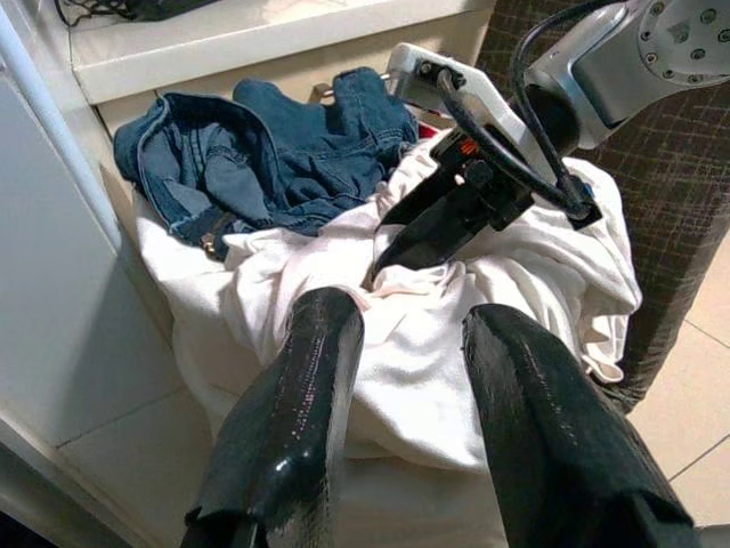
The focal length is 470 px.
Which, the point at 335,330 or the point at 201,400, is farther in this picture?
the point at 201,400

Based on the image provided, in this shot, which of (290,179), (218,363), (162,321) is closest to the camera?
(218,363)

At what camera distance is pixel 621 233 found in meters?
0.337

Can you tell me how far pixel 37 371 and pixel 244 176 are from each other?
0.214m

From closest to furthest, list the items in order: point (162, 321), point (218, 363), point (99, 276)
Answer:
point (218, 363) < point (99, 276) < point (162, 321)

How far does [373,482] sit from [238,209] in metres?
0.215

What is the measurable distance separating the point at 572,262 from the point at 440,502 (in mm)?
170

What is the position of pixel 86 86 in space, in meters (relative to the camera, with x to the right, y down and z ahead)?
(-0.269, -0.180, 0.433)

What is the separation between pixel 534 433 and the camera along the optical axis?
64mm

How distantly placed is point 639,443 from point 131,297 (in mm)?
353

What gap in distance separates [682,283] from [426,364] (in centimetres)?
38.5

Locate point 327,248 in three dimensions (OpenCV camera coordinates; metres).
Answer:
(-0.024, -0.016, 0.269)

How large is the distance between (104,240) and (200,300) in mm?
101

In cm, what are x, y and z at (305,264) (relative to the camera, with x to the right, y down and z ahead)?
(-3.5, -0.6, 25.5)

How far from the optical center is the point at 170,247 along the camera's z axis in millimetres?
300

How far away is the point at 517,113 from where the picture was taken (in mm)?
237

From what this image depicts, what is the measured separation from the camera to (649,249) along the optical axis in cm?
47.9

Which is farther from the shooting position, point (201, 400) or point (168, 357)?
point (168, 357)

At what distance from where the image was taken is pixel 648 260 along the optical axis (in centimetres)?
48.3

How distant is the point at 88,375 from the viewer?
0.357m

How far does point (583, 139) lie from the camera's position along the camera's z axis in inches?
9.79

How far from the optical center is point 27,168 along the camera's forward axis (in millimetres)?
261

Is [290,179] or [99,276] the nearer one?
[99,276]
